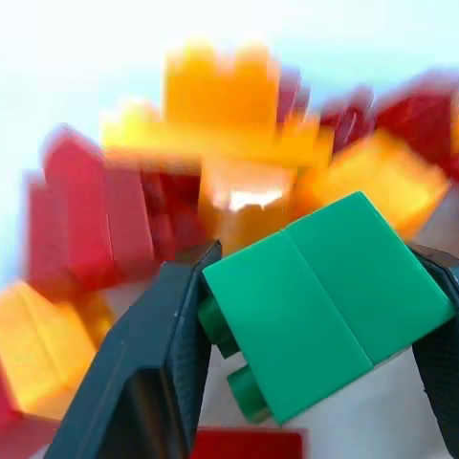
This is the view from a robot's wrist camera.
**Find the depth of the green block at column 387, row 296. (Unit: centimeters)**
7.2 cm or so.

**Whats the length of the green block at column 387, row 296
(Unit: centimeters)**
Roughly 3.3 cm.

